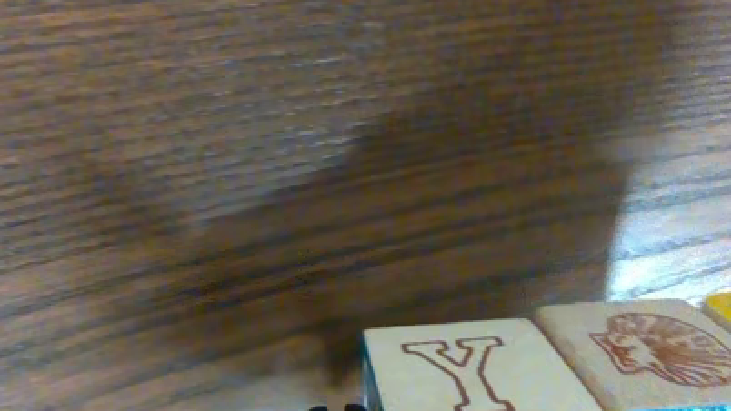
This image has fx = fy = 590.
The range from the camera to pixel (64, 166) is 7.7 cm.
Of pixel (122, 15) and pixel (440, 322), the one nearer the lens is pixel (122, 15).
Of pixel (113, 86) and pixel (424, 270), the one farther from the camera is pixel (424, 270).
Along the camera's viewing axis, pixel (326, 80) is 9.0 cm out.
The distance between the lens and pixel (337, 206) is 9.6 cm.
